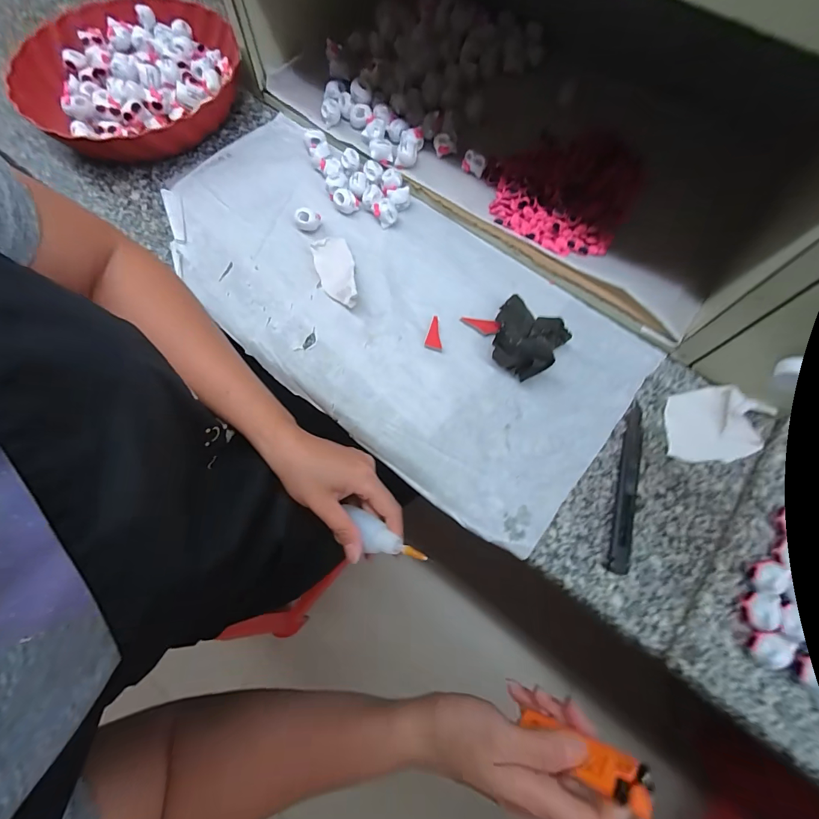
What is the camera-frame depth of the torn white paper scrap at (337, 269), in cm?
37.4
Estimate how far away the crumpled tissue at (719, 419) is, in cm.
33.0
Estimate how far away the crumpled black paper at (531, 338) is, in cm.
34.7
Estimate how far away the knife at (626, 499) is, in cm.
31.7
